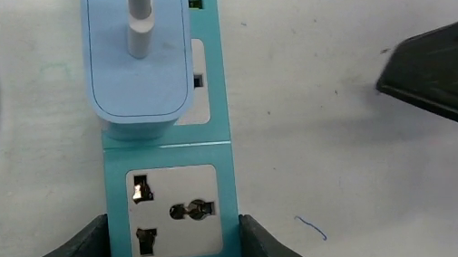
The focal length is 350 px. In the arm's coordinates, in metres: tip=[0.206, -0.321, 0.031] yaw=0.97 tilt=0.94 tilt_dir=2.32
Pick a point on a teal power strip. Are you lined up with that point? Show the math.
Teal power strip: at (174, 207)
Going straight down, the gripper lands at: (177, 223)
Error right in the picture: about -0.005 m
Error up in the picture: about 0.007 m
Picture right, in the arm's axes = (cos(yaw), sin(yaw)) = (cos(0.97), sin(0.97)) = (0.565, 0.825)
Picture up, in the arm's axes = (-sin(yaw), cos(yaw)) = (-0.825, 0.565)
Move = error right * picture right + error up * picture up = -0.005 * (0.565, 0.825) + 0.007 * (-0.825, 0.565) = (-0.009, 0.000) m
Goal = tip + move = (0.206, -0.321) + (-0.009, 0.000) = (0.197, -0.321) m
Distance to move = sqrt((-0.009)^2 + 0.000^2) = 0.009 m
Lined up (within 0.02 m)? 0.009 < 0.02, so yes
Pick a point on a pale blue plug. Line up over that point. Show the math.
Pale blue plug: at (139, 85)
Going straight down, the gripper lands at: (177, 223)
Error right in the picture: about -0.024 m
Error up in the picture: about 0.043 m
Picture right, in the arm's axes = (cos(yaw), sin(yaw)) = (cos(0.97), sin(0.97)) = (0.565, 0.825)
Picture up, in the arm's axes = (-sin(yaw), cos(yaw)) = (-0.825, 0.565)
Move = error right * picture right + error up * picture up = -0.024 * (0.565, 0.825) + 0.043 * (-0.825, 0.565) = (-0.049, 0.004) m
Goal = tip + move = (0.206, -0.321) + (-0.049, 0.004) = (0.157, -0.317) m
Distance to move = sqrt((-0.049)^2 + 0.004^2) = 0.049 m
Lined up before moving (within 0.02 m)? 0.049 >= 0.02, so no
